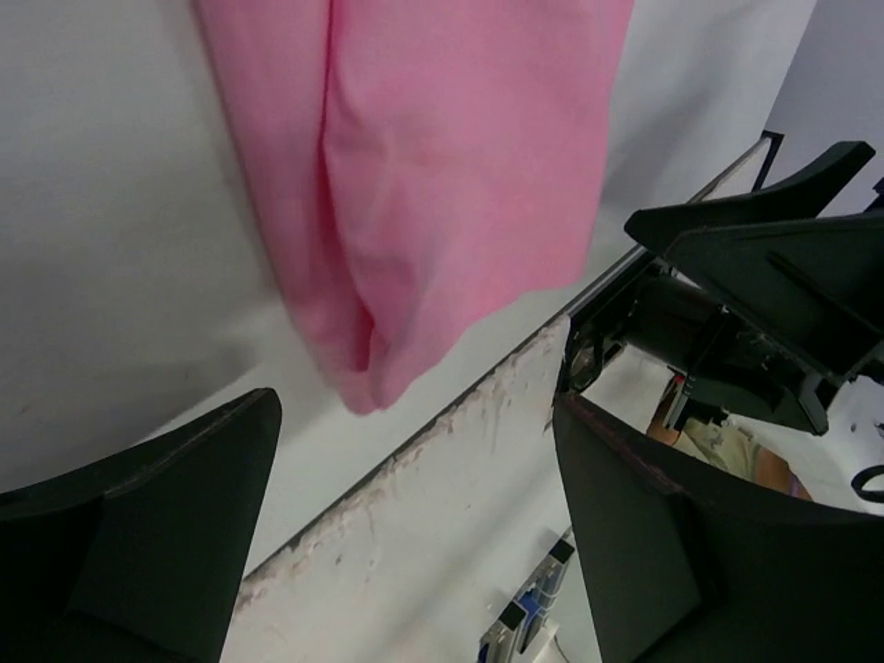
Q: Is 0.032 metres more than the distance from the fingertips to the pink cloth near (421, 145)?
A: no
